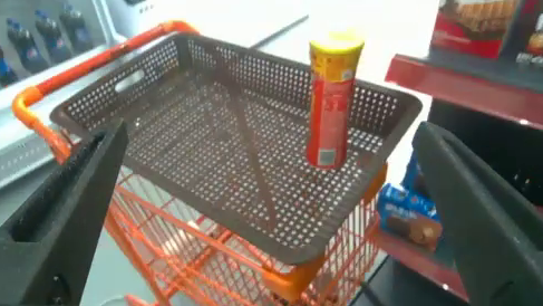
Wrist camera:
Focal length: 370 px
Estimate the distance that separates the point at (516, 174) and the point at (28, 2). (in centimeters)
194.6

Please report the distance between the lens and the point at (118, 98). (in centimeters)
69.8

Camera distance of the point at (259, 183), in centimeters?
58.1

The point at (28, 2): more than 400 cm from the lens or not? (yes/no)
no

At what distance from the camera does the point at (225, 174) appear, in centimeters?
59.6

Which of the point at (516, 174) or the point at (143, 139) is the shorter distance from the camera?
point at (143, 139)

